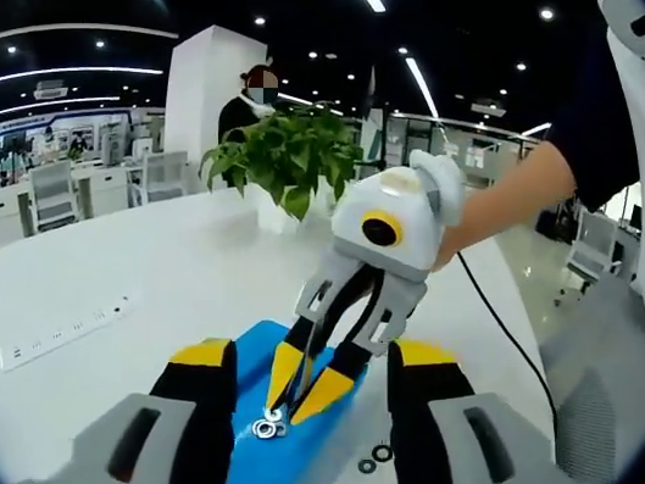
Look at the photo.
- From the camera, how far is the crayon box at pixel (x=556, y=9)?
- No crayon box in view, so I can't say.
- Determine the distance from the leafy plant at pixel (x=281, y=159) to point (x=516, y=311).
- 1.9 ft
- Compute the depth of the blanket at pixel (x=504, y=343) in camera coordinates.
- I can't spot any blanket.
